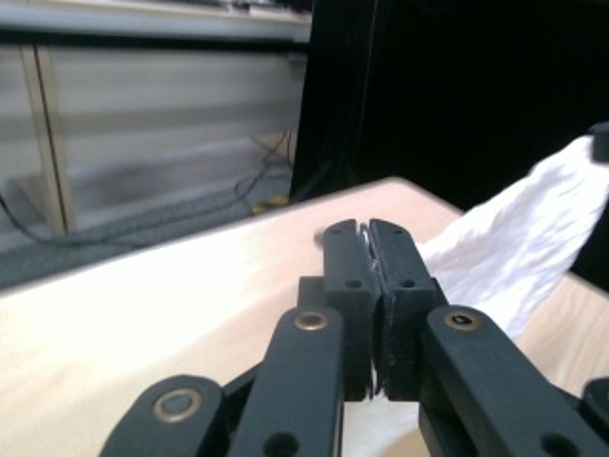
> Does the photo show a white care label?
No
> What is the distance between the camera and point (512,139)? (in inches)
~42.1 in
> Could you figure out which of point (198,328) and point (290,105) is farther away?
Point (290,105)
